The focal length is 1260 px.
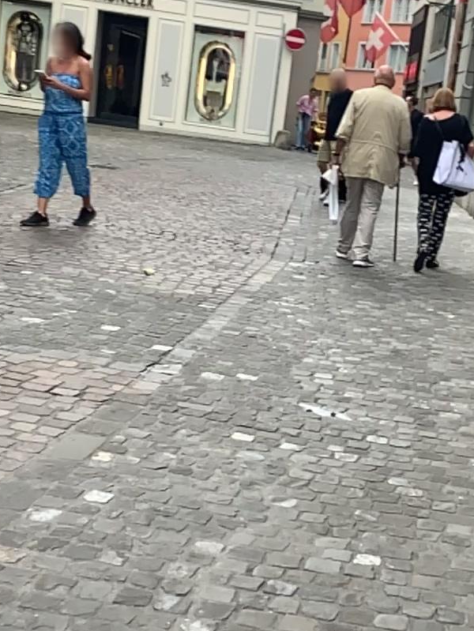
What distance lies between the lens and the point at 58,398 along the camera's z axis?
16.5ft

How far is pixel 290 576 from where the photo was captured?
357 cm

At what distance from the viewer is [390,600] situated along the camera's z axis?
3.45 m

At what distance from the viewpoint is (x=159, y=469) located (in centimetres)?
435

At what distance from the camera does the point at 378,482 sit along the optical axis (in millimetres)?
4483

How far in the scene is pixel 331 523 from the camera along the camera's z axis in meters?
4.02
